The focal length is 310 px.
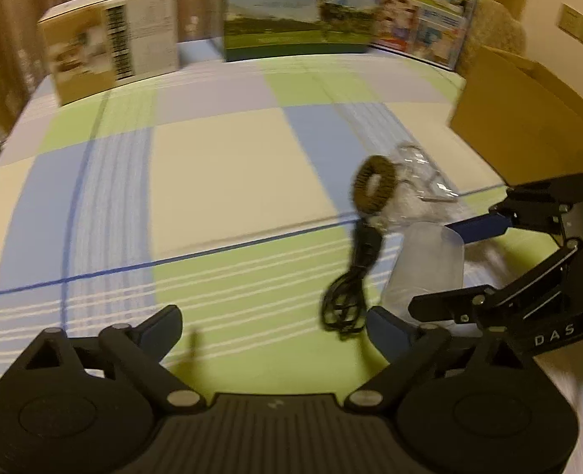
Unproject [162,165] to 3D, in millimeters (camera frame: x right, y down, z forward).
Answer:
(-115, -64, 260)

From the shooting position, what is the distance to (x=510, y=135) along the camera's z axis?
280mm

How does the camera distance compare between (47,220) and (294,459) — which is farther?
(47,220)

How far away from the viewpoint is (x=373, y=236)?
208 millimetres

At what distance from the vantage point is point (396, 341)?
115 mm

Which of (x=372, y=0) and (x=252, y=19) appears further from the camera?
(x=372, y=0)

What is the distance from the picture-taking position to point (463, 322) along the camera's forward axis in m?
0.152

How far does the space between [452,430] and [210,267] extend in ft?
0.598

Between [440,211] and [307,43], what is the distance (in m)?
0.355

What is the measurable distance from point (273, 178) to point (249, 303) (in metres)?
0.116

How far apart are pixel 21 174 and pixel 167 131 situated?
173 millimetres

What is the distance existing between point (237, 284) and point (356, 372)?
95 millimetres

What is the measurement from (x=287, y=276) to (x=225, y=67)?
0.337m

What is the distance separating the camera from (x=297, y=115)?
0.329 m

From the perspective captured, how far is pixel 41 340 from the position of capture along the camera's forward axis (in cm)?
6.9

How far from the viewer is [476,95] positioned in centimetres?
30.4

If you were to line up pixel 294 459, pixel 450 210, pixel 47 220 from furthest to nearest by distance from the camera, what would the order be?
1. pixel 450 210
2. pixel 47 220
3. pixel 294 459

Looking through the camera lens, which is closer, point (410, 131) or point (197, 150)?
point (197, 150)

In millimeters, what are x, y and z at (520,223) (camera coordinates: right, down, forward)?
(165, -9, 180)

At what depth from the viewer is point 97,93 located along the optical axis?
13.02 inches

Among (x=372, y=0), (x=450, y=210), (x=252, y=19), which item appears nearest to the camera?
(x=450, y=210)

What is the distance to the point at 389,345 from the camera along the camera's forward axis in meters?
0.122

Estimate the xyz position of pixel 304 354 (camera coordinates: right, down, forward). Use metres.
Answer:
(0.008, 0.070, 0.177)
